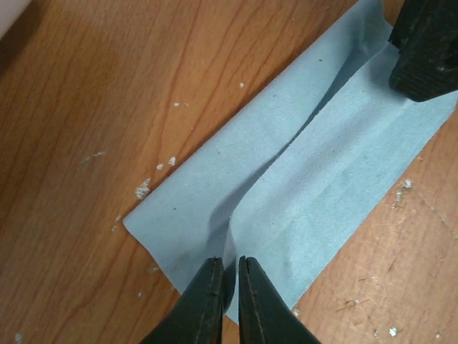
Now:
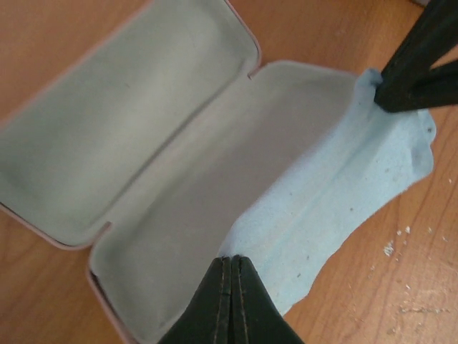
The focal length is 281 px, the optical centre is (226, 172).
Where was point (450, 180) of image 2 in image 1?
[242, 85]
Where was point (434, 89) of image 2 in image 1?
moved
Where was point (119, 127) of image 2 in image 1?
out of view
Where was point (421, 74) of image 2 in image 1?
moved
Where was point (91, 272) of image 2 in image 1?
out of view
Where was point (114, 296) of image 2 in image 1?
out of view
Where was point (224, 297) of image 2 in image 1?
on the gripper
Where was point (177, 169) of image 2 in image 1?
out of view
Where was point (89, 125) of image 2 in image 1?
out of view
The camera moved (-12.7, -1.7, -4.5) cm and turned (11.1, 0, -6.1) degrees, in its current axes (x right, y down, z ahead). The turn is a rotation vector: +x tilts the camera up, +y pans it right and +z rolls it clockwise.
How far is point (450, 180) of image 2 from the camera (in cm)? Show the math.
In image 1: (242, 85)
Lens distortion: small
With the camera's turn undone = (242, 85) rotated by (-11.1, 0, 6.1) degrees = (247, 144)
Parallax in x = 247 - 450 = -203 px
Pixels from centre = 247 - 226 = 21 px
Depth = (focal length × move right - pixels from centre × move ahead) / parallax = (281 × (-12.7) - 21 × (-4.5)) / (-203) = (-3568.7 - (-94.5)) / (-203) = -3474.2 / (-203) = 17.1 cm
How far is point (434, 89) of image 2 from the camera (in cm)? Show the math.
In image 1: it moved, so can't triangulate
Estimated depth ≈ 12.0 cm
